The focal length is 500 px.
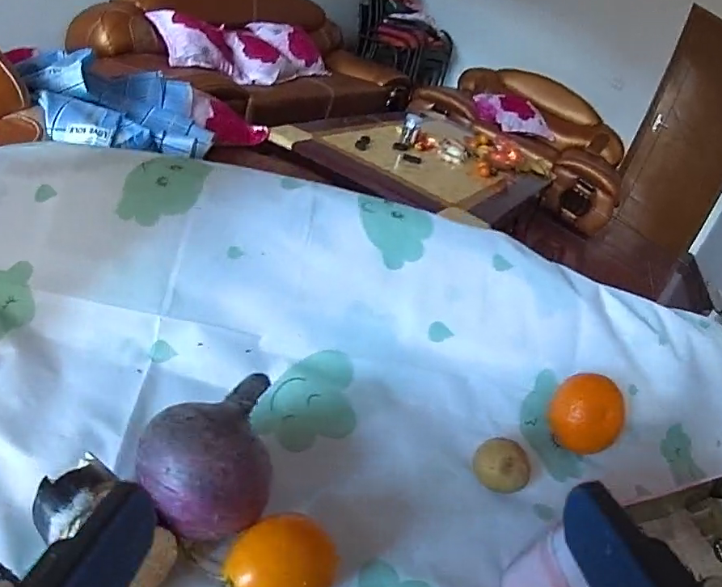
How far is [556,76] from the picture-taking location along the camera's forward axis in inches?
143.01

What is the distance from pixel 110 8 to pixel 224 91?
0.854 m

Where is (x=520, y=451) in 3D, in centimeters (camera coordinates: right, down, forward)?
(7.7, 7.4, 22.0)

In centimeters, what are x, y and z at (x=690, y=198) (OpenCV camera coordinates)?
(281.0, -89.1, 352.2)

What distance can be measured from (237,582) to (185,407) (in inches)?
2.44

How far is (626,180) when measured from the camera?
3.735 metres

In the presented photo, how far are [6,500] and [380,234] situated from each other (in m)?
0.229

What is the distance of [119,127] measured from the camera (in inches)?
35.09

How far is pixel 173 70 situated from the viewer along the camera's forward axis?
1.808m

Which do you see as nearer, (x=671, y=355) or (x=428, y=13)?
(x=671, y=355)

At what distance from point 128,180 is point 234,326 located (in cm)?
10.5

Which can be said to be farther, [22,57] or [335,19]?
[335,19]

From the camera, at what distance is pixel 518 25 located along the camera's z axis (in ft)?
11.796

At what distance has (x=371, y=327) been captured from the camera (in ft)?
0.876

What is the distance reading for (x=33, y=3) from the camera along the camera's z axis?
1.657 m

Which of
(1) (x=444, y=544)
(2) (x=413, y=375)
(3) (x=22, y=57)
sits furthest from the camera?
(3) (x=22, y=57)

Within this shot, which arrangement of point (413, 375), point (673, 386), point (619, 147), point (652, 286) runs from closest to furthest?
point (413, 375) → point (673, 386) → point (652, 286) → point (619, 147)

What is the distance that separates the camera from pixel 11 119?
0.781m

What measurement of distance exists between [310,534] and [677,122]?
174.65 inches

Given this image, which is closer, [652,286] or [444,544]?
[444,544]

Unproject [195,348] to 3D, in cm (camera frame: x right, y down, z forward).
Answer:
(-8.2, 2.6, 23.4)

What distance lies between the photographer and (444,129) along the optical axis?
7.133ft

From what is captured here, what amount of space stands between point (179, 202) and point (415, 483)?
189 mm
